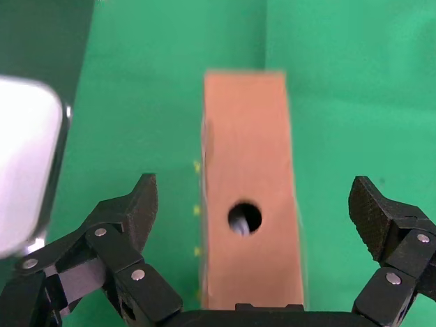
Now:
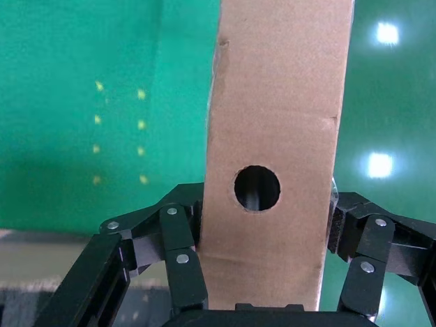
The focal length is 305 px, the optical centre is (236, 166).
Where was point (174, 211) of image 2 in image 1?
on the gripper
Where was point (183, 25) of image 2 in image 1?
[294, 78]
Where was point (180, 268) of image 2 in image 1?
on the gripper
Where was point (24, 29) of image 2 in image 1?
[115, 109]
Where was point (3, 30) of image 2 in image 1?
[94, 113]
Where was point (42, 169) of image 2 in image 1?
hidden
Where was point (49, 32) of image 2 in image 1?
[141, 108]
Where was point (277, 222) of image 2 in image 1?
moved
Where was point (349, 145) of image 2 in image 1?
out of view
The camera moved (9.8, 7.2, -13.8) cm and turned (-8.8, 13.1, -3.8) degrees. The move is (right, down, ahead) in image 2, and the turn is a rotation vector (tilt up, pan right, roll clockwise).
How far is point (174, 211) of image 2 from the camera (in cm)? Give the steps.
In image 1: it moves with the camera, so can't triangulate
Estimated depth ≈ 11.5 cm
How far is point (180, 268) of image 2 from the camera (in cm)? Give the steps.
In image 1: it moves with the camera, so can't triangulate
Estimated depth ≈ 8.6 cm
